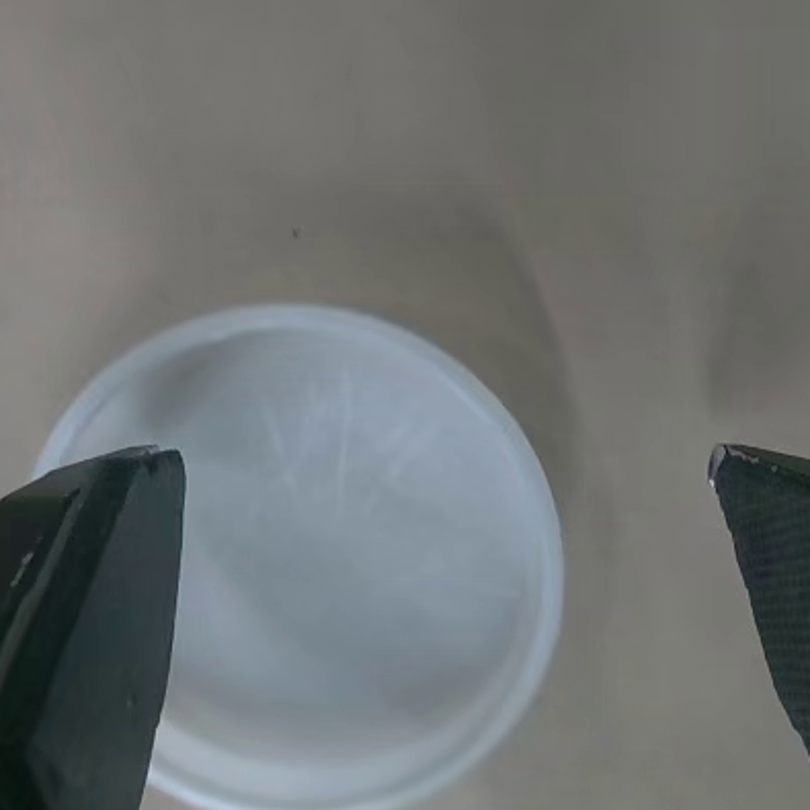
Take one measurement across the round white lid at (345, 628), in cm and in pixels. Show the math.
Physical size: about 7.1 cm
Edge pixels: (229, 310), (411, 805)
Size in pixels = sqrt((411 - 229)^2 + (805 - 310)^2) = 527 px
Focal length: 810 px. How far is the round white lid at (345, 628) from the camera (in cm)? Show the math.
Depth = focal length * physical size / size in pixels = 810 * 7.1 / 527 = 10.9 cm
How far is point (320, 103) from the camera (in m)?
0.106
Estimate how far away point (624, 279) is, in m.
0.109
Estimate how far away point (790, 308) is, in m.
0.110
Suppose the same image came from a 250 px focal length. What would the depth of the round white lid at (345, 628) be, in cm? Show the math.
Depth = focal length * physical size / size in pixels = 250 * 7.1 / 527 = 3.4 cm
